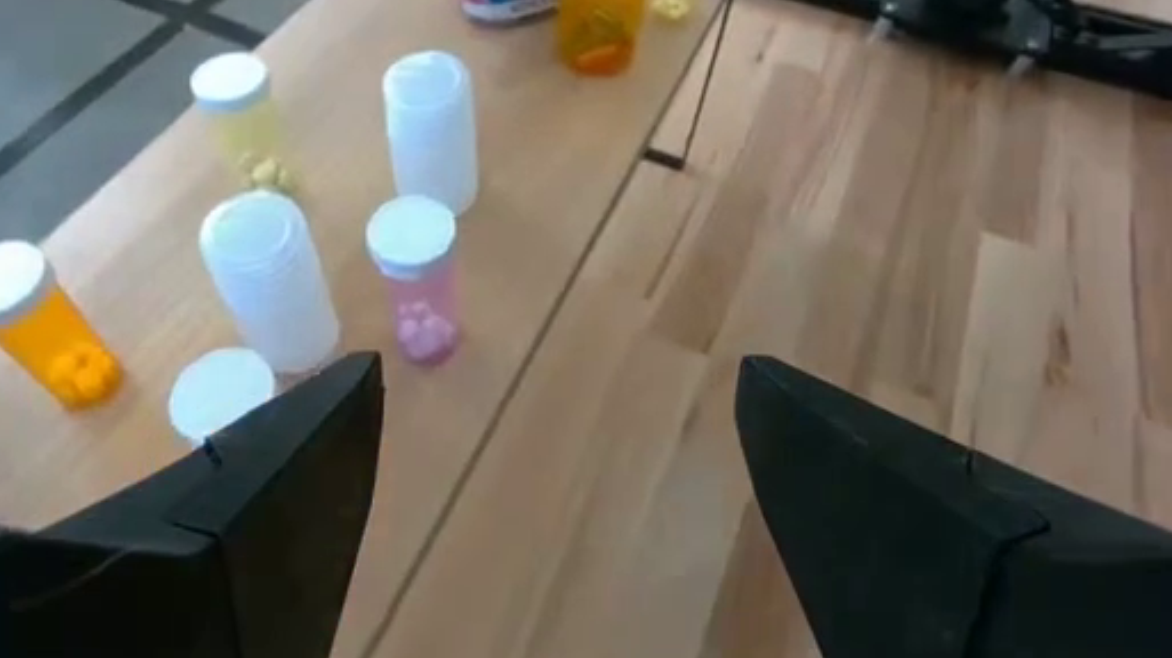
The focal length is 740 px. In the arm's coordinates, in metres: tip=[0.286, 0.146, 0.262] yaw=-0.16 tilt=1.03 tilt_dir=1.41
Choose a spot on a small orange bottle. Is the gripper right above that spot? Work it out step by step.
Small orange bottle: pixel (7, 298)
Going straight down, the gripper lands: below the image
Gap right in the image ≈ -0.153 m
Gap up in the image ≈ 0.070 m
Image right, in the arm's axes = (cos(yaw), sin(yaw)) = (cos(-0.16), sin(-0.16)) = (0.987, -0.159)
Image up, in the arm's axes = (-sin(yaw), cos(yaw)) = (0.159, 0.987)
Move = gap right × image right + gap up × image up = -0.153 × (0.987, -0.159) + 0.070 × (0.159, 0.987) = (-0.140, 0.093) m
Goal = tip + move = (0.286, 0.146) + (-0.140, 0.093) = (0.146, 0.239) m
Length of the move = √((-0.140)² + 0.093²) = 0.168 m
Lined up (within 0.02 m)? 0.168 ≥ 0.02, so no
